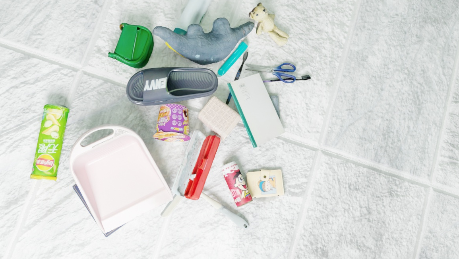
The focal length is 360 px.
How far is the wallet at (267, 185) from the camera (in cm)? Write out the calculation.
Edges: (247, 184), (283, 184)
True span parallel to the image plane ≈ 11.4 cm
Span in pixels = 283 − 247 = 36 px
Distance = focal length × true span / span in pixels = 360 × 11.4 / 36 = 114.0 cm
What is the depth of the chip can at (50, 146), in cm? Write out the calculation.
Edges: (56, 105), (42, 179)
True span parallel to the image plane ≈ 22.0 cm
Span in pixels = √((56 − 42)² + (179 − 105)²) = 75 px
Distance = focal length × true span / span in pixels = 360 × 22.0 / 75 = 105.6 cm
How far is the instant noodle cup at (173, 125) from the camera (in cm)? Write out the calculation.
Edges: (172, 103), (172, 141)
True span parallel to the image plane ≈ 11.4 cm
Span in pixels = 141 − 103 = 38 px
Distance = focal length × true span / span in pixels = 360 × 11.4 / 38 = 108.0 cm
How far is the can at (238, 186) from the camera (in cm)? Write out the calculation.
Edges: (227, 163), (245, 204)
True span parallel to the image plane ≈ 13.6 cm
Span in pixels = √((245 − 227)² + (204 − 163)²) = 45 px
Distance = focal length × true span / span in pixels = 360 × 13.6 / 45 = 108.8 cm
